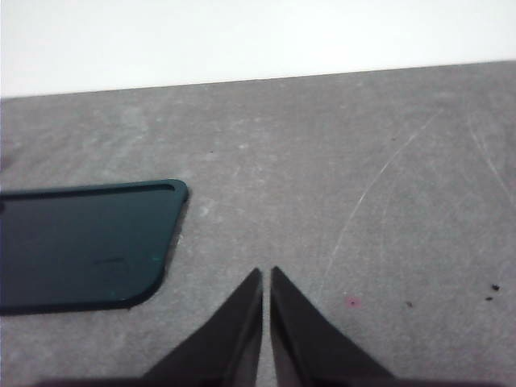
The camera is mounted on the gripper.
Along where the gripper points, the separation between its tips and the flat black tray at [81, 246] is 176 millimeters.
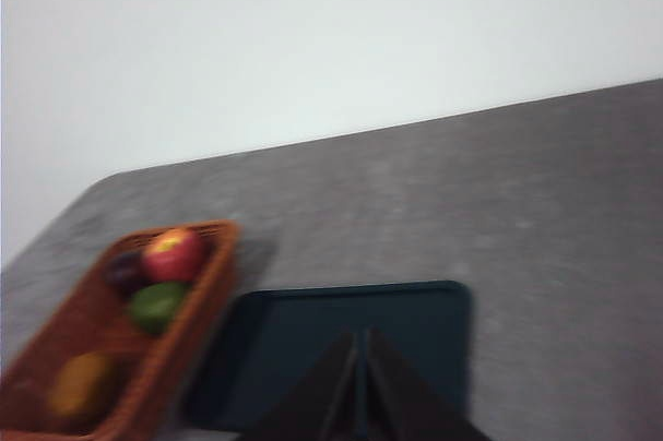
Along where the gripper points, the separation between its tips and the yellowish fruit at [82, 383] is 271 millimeters.
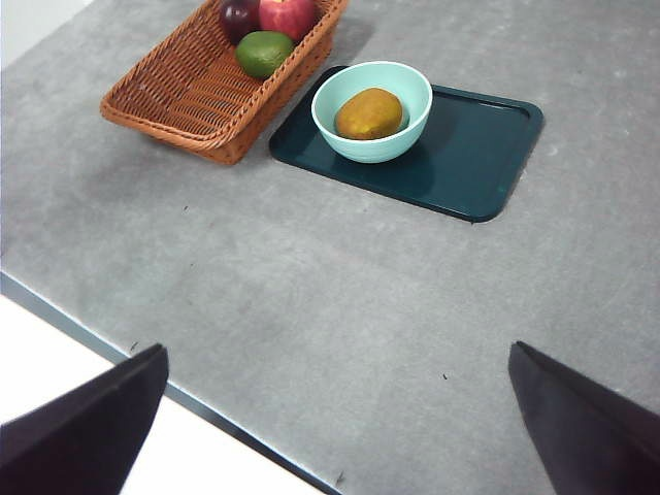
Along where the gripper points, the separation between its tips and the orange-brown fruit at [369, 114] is 375 millimeters.
